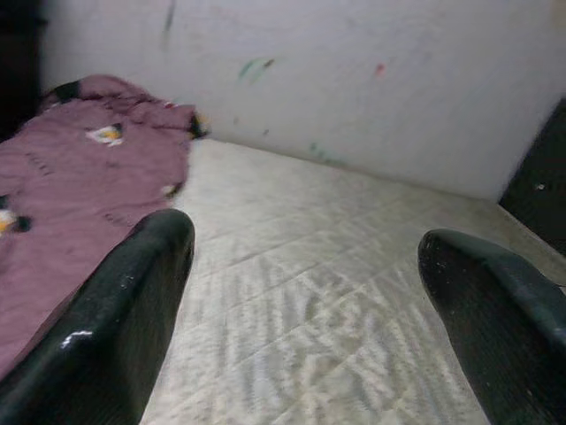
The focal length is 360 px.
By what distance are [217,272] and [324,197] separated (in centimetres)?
53.1

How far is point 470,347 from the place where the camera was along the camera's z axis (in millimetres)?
79

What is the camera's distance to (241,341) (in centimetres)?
56.5

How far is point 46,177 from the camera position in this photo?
0.79m

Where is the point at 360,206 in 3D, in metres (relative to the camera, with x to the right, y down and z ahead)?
(0.236, -0.015, 1.144)

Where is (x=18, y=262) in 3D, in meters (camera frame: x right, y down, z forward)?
(-0.416, 0.080, 0.559)

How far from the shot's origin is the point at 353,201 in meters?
1.17

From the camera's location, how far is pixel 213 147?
1.25 m

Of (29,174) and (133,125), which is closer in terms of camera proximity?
(29,174)

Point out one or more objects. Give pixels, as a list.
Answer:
- pale wall [354, 71]

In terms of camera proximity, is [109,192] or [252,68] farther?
[252,68]

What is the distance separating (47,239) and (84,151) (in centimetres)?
36.0

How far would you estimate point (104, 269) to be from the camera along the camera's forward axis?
6.9 cm

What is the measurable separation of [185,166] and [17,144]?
0.39 m

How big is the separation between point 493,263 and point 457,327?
19 mm

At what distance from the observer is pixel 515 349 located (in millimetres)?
64

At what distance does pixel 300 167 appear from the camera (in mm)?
1304

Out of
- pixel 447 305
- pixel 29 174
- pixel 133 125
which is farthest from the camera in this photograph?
pixel 133 125
